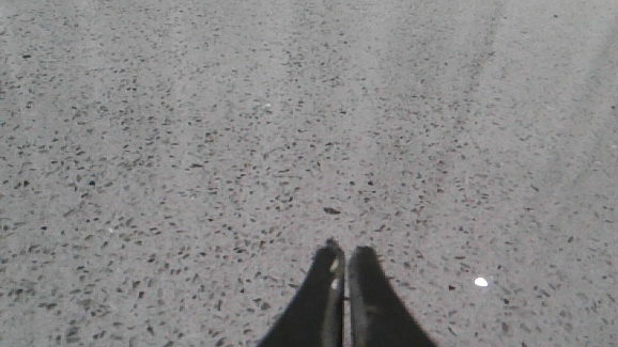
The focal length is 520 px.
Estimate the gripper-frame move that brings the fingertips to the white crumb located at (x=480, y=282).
right: 4.5 centimeters, then down: 3.5 centimeters, then forward: 4.8 centimeters
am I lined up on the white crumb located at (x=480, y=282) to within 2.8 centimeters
no
